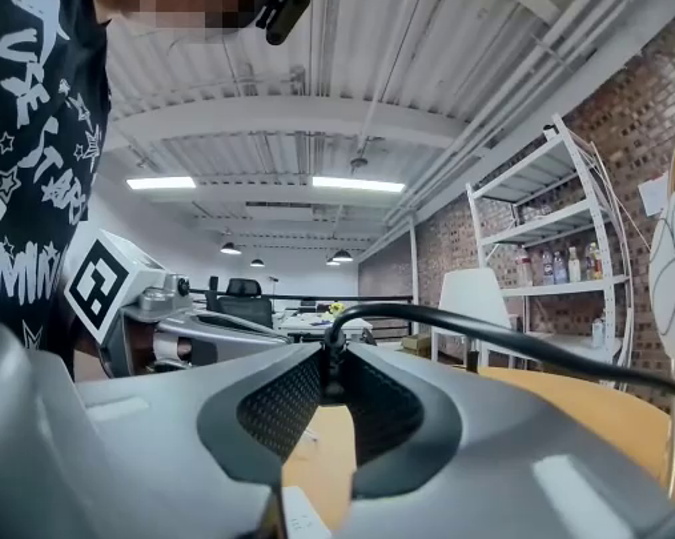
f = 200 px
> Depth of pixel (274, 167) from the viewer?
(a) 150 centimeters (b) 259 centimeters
(b)
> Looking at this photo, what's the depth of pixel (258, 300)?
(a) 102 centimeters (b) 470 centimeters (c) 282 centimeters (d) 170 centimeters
(d)
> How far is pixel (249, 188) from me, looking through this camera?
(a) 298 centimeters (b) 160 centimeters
(a)
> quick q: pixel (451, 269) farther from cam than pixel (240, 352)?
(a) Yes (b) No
(a)
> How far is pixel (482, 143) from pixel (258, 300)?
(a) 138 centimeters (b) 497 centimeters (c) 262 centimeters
(c)
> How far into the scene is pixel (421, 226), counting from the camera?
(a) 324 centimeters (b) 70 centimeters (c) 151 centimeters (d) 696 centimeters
(a)
